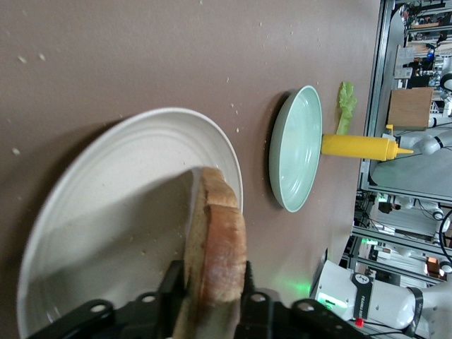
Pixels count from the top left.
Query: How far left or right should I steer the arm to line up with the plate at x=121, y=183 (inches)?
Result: I'd say 2.5 in to the left.
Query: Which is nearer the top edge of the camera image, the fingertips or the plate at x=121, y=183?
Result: The plate at x=121, y=183 is closer to the top edge than the fingertips.
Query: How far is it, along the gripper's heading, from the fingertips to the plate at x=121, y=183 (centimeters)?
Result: Something like 2.6 cm.
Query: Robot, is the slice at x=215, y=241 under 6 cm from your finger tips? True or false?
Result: True
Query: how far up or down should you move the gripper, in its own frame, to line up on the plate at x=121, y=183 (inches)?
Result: The gripper should go 2.1 in up.
